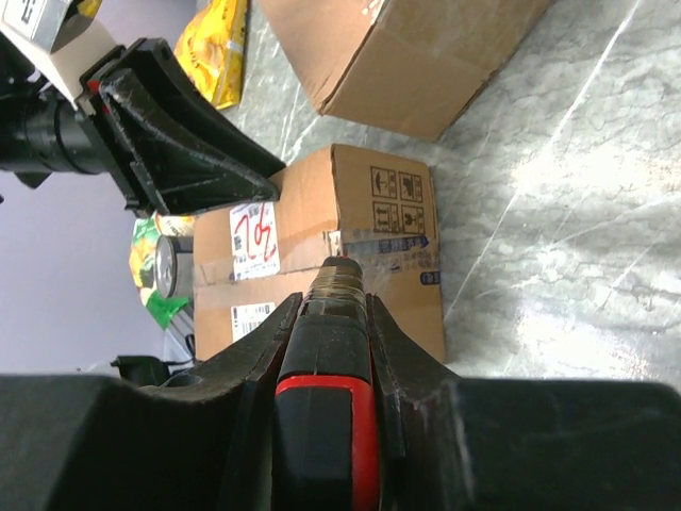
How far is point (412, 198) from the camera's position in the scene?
0.290 meters

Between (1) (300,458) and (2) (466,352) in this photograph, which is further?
(2) (466,352)

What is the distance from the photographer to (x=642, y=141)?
0.205 m

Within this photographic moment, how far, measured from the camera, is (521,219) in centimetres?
25.4

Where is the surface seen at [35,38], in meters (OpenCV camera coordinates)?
(-0.165, -0.113, 0.218)

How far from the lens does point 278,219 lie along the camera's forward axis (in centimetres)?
29.8

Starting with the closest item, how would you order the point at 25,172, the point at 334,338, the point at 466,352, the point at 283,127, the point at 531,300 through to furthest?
1. the point at 334,338
2. the point at 531,300
3. the point at 466,352
4. the point at 25,172
5. the point at 283,127

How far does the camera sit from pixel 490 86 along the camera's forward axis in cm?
27.0

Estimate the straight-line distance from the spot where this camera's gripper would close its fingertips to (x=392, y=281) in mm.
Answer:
124

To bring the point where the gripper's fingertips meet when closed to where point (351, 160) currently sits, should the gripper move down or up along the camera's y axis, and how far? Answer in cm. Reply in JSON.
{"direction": "up", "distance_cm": 7.6}

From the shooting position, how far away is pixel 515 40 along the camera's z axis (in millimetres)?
248

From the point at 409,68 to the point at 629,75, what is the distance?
11.2 cm

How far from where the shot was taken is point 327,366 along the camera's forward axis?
0.083m

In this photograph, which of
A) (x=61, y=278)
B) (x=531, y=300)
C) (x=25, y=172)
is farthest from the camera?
(x=61, y=278)

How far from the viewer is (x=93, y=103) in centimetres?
24.2

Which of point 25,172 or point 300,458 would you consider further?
point 25,172

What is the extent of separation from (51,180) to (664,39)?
795mm

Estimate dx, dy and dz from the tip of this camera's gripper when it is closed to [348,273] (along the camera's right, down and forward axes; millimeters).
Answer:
(5, -11, 5)

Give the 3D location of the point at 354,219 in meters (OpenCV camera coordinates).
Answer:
(0.004, -0.020, 0.252)

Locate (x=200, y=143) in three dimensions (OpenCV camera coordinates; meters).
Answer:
(-0.095, -0.070, 0.267)

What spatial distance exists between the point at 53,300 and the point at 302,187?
0.665 metres

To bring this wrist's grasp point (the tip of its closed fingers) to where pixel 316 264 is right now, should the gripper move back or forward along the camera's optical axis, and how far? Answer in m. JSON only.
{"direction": "forward", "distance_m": 0.111}

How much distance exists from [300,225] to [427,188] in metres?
0.097

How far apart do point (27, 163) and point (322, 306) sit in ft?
0.954

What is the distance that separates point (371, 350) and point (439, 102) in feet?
0.708

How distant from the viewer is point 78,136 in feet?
0.887

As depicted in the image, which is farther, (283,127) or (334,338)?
(283,127)
